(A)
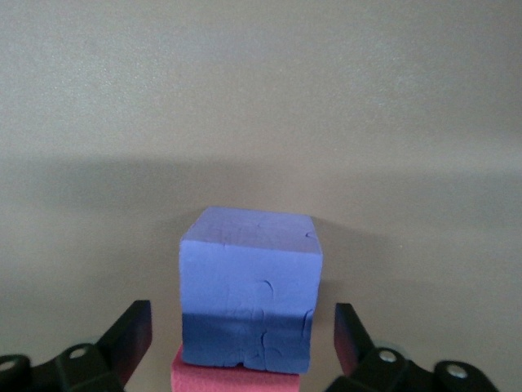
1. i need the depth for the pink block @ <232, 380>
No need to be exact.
I'd say 140 millimeters.
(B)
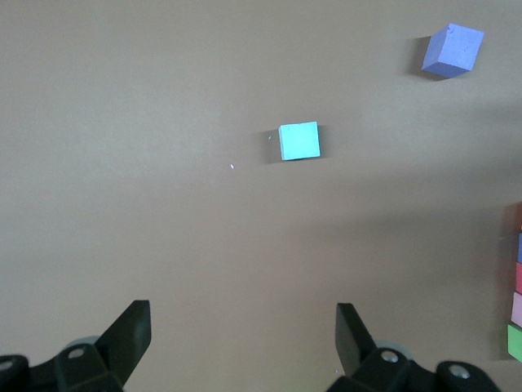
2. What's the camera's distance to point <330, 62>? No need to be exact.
I'd estimate 575 millimeters.
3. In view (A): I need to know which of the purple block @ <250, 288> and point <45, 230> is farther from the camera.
Point <45, 230>, it's more distant.
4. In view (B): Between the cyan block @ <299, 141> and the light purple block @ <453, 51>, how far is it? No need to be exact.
That's roughly 284 millimeters.
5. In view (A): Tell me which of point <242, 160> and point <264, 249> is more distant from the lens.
Farther: point <242, 160>
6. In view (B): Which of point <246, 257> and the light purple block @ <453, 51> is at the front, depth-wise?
Should be the light purple block @ <453, 51>.
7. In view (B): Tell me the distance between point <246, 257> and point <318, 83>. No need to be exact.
About 358 millimeters, straight-line.
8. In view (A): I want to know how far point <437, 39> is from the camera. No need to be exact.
156 millimeters, roughly.
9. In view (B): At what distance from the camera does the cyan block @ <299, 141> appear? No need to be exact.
538 millimeters, roughly.
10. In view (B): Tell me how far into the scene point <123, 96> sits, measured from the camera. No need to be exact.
It's roughly 582 millimeters from the lens.
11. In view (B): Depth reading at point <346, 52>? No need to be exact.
Maybe 572 millimeters.
